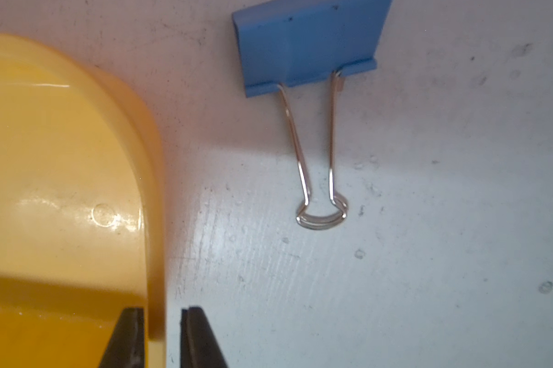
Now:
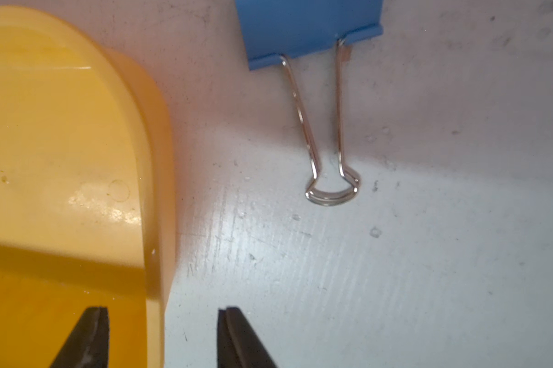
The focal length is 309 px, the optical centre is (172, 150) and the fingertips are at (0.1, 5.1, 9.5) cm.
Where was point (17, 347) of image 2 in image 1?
out of view
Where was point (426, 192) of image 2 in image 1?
[407, 217]
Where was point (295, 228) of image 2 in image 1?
[284, 250]
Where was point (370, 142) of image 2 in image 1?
[359, 170]
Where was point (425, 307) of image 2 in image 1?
[401, 321]
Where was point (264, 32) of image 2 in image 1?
[263, 61]
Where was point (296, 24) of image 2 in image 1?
[296, 55]
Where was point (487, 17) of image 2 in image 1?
[468, 56]
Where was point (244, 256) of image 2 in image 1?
[233, 278]
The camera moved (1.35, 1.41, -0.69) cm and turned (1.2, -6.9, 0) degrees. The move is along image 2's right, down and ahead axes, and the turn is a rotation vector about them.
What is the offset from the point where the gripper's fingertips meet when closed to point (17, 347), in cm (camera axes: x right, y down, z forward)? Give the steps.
In image 1: out of view, so can't triangulate
Estimated depth ~ 17.5 cm
Right of the camera ~ -8.8 cm
Down from the camera ~ 10.4 cm
From the fingertips = (right, down, depth) - fingertips = (-8.8, 10.4, 17.5) - (0.1, 5.1, 9.5) = (-8.9, 5.3, 8.0) cm
Is that point where the fingertips would close? no
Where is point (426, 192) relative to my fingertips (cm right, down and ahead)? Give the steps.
In image 1: (407, 217)
Lens distortion: small
Without the rotation = (407, 217) rotated by (-1.2, 6.9, 0) degrees = (473, 232)
Shift in x = 473 - 426 = 47 px
Pixels from centre = 473 - 172 = 301 px
Depth = (focal length * move right - pixels from centre * move ahead) / shift = (309 * 1.35 - 301 * (-0.69)) / 47 = (417.15 - (-207.69)) / 47 = 624.84 / 47 = 13.3 cm
Right of the camera = (x - centre x) * depth / focal length = (426 - 172) * 13.3 / 309 = 10.9 cm
Down from the camera = (y - centre y) * depth / focal length = (192 - 150) * 13.3 / 309 = 1.8 cm
From the fingertips = (right, down, depth) - fingertips = (10.9, 1.8, 13.3) - (0.1, 5.1, 9.5) = (10.8, -3.3, 3.8) cm
Is that point where the fingertips would close? no
